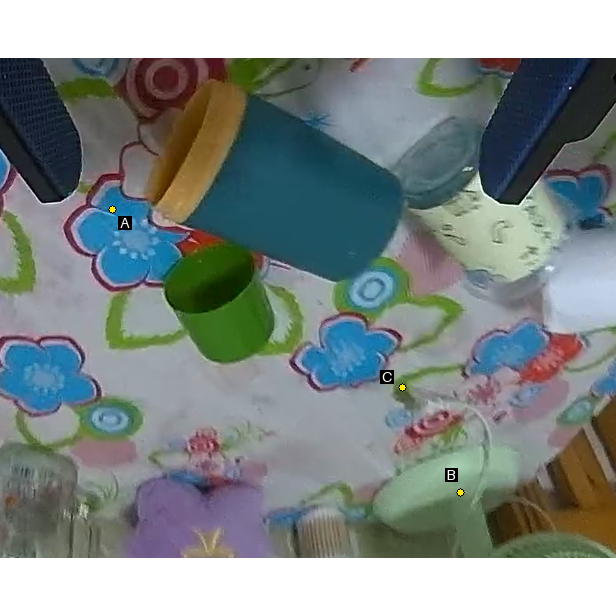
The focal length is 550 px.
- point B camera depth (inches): 21.5
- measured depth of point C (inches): 17.0
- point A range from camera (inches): 10.7
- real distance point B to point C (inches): 7.7
